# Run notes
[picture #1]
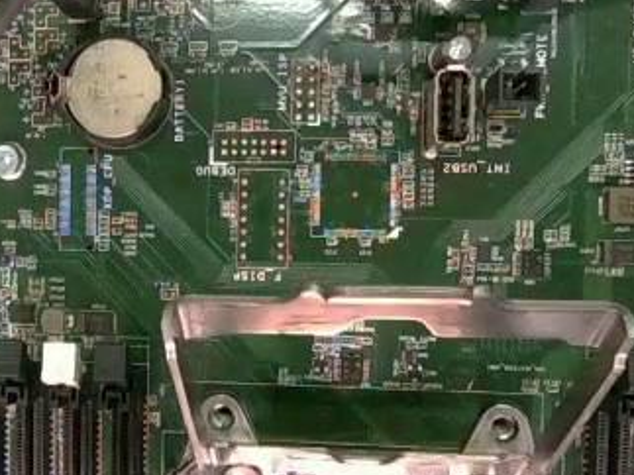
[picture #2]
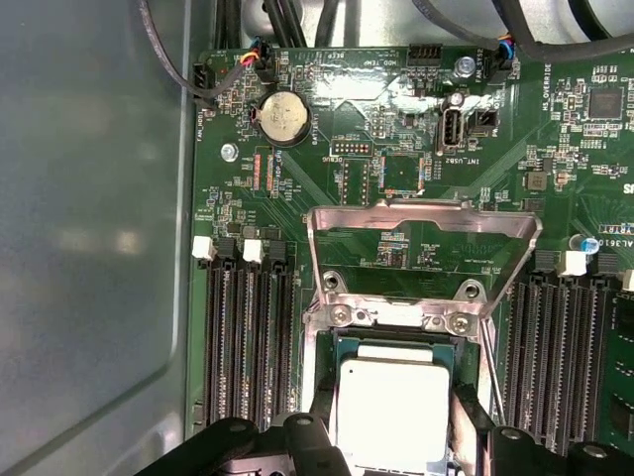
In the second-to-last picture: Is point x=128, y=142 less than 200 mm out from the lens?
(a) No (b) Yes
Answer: b
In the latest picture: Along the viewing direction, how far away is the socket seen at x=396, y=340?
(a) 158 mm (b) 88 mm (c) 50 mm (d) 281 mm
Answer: a
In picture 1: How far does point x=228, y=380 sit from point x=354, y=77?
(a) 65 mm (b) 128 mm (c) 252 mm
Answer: a
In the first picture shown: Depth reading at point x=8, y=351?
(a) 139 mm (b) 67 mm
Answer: a
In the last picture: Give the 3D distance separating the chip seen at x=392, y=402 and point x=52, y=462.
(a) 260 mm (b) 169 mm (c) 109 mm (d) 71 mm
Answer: c
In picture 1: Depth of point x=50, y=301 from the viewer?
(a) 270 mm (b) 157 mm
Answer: b
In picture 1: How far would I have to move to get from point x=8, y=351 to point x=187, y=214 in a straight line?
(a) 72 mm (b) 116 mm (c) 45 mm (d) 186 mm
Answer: c
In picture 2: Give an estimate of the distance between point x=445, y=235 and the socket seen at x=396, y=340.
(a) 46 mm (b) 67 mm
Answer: a
